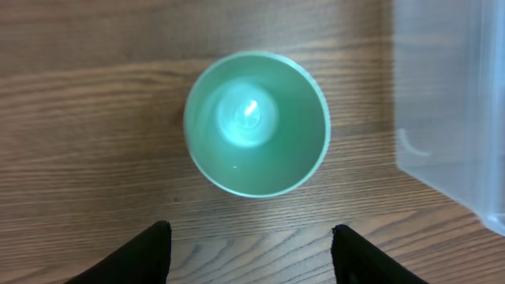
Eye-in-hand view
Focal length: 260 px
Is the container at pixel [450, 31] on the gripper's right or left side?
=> Right
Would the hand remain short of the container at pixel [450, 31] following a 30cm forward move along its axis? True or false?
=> False
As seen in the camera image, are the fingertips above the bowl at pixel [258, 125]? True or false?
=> False
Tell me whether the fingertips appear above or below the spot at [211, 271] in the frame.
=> Above
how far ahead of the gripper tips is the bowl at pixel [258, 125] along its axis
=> 5.0in
